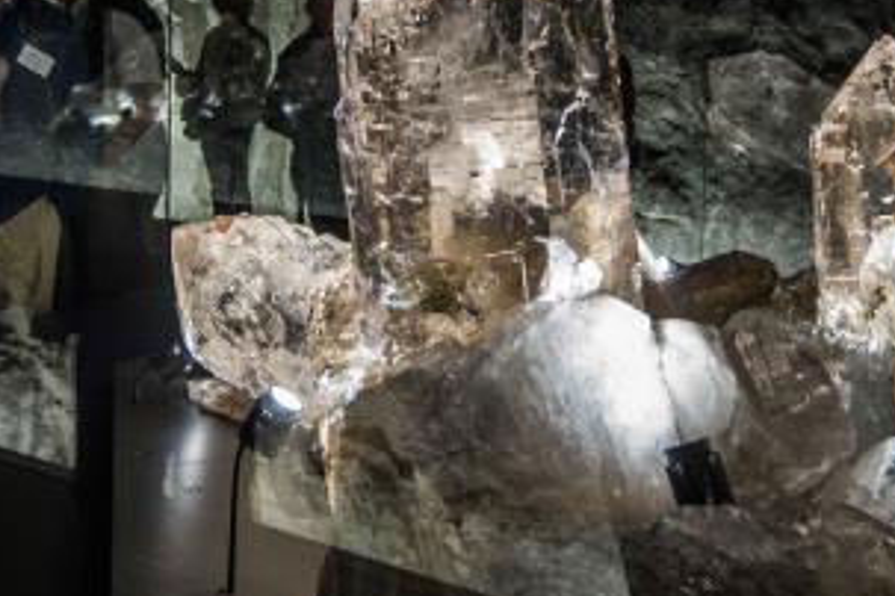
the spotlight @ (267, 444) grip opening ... 6 centimetres
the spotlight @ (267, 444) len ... 35 centimetres
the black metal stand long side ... 23 centimetres
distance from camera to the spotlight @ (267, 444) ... 279 centimetres
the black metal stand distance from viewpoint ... 271 centimetres
